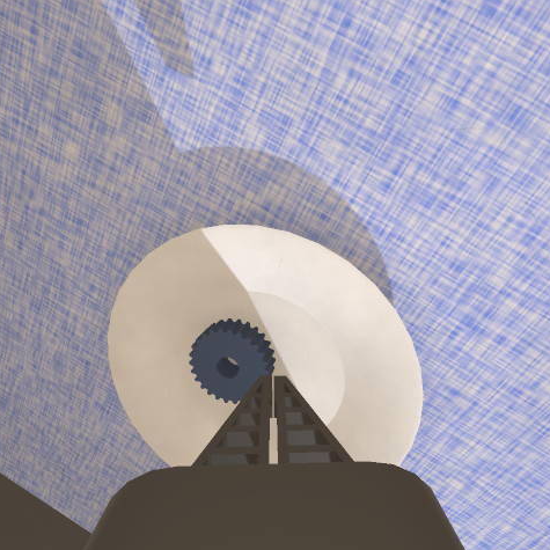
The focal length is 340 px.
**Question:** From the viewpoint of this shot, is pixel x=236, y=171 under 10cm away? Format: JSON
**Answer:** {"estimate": false}

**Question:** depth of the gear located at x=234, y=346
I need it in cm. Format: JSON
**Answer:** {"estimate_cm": 21.1}

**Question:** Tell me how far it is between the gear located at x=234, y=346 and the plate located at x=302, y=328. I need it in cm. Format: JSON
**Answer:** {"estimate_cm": 4.4}

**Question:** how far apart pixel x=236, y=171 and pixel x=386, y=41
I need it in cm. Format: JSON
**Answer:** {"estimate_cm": 9.9}

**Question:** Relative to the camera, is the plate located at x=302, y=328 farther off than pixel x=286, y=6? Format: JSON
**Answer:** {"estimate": true}

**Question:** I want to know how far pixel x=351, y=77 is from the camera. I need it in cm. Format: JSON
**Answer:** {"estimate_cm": 17.0}

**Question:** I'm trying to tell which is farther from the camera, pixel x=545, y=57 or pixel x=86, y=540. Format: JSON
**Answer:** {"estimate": "pixel x=86, y=540"}

